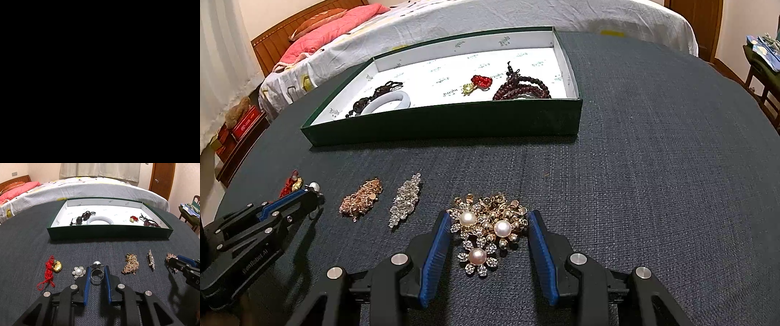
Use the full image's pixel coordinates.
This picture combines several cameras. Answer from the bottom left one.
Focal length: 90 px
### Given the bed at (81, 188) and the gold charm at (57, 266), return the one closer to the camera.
The gold charm.

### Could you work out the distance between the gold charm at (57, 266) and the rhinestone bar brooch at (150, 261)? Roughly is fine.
Approx. 17 centimetres.

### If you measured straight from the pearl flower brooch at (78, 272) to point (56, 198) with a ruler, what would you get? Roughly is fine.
Approx. 56 centimetres.

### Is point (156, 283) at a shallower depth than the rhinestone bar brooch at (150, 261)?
Yes.

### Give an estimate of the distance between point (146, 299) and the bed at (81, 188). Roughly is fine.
Approx. 60 centimetres.

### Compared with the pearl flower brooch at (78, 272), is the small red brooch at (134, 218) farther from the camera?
Yes.

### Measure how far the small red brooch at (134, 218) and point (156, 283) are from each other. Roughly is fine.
Approx. 21 centimetres.

